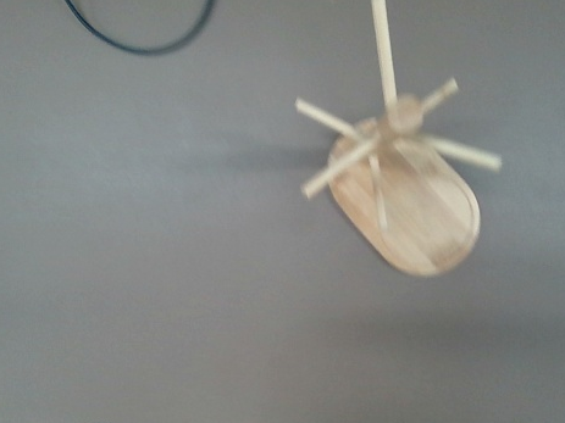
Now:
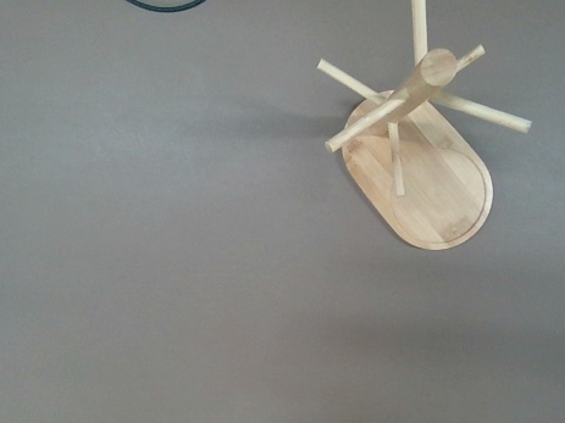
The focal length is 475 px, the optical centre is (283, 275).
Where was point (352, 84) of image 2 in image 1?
[330, 121]
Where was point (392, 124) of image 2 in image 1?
[372, 158]
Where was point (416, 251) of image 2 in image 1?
[407, 276]
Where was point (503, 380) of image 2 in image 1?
[501, 401]
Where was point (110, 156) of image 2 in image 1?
[102, 196]
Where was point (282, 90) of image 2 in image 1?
[267, 124]
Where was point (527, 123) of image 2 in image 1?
[498, 160]
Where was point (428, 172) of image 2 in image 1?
[415, 198]
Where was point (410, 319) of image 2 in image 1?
[405, 344]
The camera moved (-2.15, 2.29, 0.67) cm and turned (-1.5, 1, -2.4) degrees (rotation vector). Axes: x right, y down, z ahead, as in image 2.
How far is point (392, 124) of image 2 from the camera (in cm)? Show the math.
In image 1: (372, 158)
Lens distortion: small
With the camera's turn undone = (372, 158) rotated by (1.5, -1, 2.4) degrees = (369, 149)
Shift in y = 149 - 124 = 25 px
Pixels from centre = 149 - 275 = -126 px
Depth = (focal length * move down - pixels from centre * move ahead) / shift = (475 * 2.29 - (-126) * 0.67) / 25 = (1087.75 - (-84.42)) / 25 = 1172.17 / 25 = 46.9 cm
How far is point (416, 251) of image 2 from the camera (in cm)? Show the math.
In image 1: (407, 276)
Lens distortion: small
With the camera's turn undone = (407, 276) rotated by (1.5, -1, 2.4) degrees = (398, 269)
Shift in x = 398 - 416 = -18 px
Pixels from centre = 398 - 283 = 115 px
Depth = (focal length * move right - pixels from centre * move ahead) / shift = (475 * (-2.15) - 115 * 0.67) / (-18) = (-1021.25 - 77.05) / (-18) = -1098.3 / (-18) = 61.0 cm
